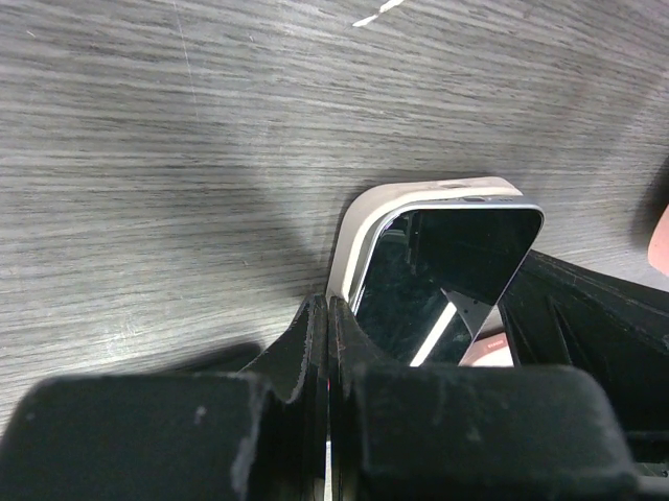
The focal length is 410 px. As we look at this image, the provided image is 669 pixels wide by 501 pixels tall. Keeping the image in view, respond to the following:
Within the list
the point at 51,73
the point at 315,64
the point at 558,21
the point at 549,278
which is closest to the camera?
the point at 51,73

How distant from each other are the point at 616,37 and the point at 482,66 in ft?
0.20

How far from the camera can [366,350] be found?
0.09m

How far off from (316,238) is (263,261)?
0.02 metres

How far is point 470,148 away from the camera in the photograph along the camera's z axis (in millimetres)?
143

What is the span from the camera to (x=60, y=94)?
3.12 inches

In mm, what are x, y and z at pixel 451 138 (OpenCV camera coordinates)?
(38, -38, 135)

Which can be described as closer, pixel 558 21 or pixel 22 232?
pixel 22 232

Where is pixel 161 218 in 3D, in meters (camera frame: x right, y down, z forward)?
(-0.045, -0.009, 0.106)

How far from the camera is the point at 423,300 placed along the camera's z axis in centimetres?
15.7

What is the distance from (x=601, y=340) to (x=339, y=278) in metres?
0.09

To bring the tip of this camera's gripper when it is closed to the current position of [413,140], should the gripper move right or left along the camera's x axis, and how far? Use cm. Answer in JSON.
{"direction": "right", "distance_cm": 2.8}

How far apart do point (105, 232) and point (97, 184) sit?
1.4 centimetres

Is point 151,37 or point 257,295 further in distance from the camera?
point 257,295

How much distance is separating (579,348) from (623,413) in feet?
0.08

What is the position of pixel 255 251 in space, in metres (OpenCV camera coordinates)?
(-0.025, -0.001, 0.127)

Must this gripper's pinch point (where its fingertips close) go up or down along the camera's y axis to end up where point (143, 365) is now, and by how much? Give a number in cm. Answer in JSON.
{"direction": "down", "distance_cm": 2.0}

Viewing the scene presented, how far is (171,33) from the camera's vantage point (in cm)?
8.2

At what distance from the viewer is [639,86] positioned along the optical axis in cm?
16.5

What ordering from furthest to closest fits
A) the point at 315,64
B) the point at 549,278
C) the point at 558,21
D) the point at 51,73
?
the point at 549,278
the point at 558,21
the point at 315,64
the point at 51,73

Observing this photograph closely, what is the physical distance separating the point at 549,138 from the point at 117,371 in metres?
0.18

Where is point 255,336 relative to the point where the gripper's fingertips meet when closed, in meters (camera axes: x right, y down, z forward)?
(-0.026, 0.013, 0.004)

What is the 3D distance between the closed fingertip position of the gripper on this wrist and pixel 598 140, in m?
0.14

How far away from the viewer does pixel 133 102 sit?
86 millimetres

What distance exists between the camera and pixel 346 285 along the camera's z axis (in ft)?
0.47

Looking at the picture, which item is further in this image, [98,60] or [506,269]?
[506,269]

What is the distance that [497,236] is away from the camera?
0.487 feet
